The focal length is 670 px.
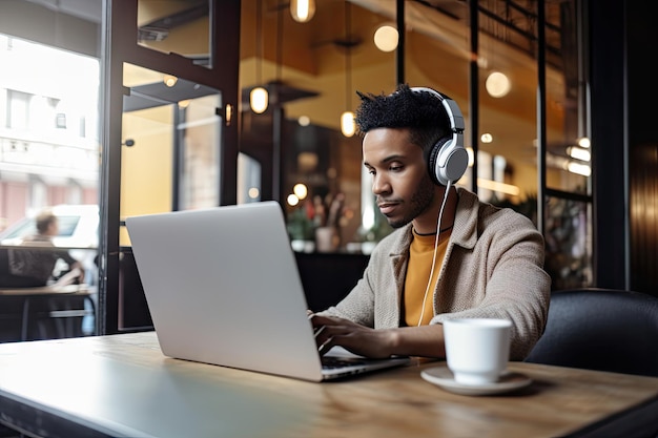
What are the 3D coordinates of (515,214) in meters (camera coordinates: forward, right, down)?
(1.47, 0.41, -0.01)

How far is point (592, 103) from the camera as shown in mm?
4430

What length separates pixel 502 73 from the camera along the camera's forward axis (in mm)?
5203

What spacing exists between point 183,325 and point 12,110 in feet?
6.22

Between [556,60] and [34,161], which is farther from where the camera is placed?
[556,60]

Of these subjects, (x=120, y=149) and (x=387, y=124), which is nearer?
(x=387, y=124)

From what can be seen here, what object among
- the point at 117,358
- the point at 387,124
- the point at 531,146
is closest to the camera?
the point at 117,358

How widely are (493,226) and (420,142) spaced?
25cm

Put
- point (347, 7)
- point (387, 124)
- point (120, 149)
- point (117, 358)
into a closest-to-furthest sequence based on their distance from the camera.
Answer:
point (117, 358)
point (387, 124)
point (120, 149)
point (347, 7)

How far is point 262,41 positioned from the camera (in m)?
6.93

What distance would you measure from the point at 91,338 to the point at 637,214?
373 centimetres

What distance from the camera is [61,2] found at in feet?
9.61

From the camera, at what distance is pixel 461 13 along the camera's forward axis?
4.13 meters

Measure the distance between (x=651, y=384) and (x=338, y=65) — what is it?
6993 millimetres

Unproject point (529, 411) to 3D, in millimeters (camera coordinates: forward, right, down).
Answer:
(792, 236, 227)

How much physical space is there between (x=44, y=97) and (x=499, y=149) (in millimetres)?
3965

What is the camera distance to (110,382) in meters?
0.96

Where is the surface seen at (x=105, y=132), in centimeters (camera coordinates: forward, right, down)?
(235, -78, -30)

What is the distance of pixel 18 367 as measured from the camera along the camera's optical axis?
1102 millimetres

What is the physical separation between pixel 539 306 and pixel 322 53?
22.4 feet

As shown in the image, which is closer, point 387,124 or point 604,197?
point 387,124

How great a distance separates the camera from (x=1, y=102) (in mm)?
2564

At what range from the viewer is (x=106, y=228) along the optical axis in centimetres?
236
